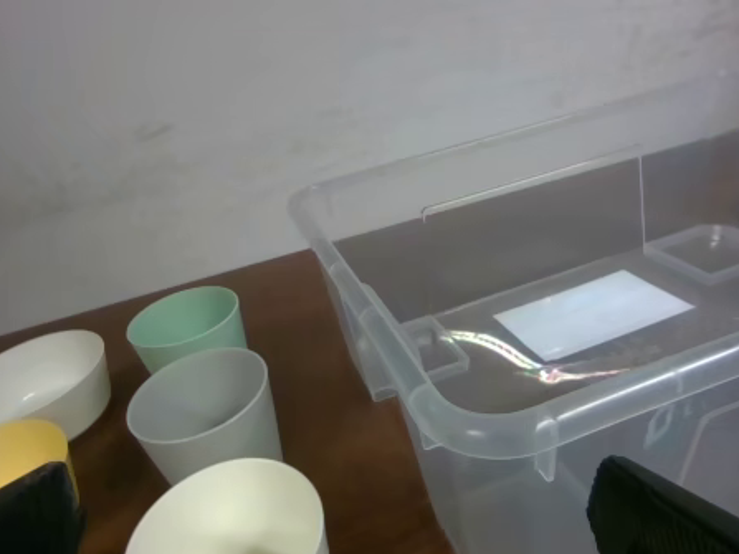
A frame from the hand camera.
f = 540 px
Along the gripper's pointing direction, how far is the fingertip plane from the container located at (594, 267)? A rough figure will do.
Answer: 14 in
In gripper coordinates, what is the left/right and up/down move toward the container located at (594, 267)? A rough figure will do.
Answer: right: 9 in; down: 4 in
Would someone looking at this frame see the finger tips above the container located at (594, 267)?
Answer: no
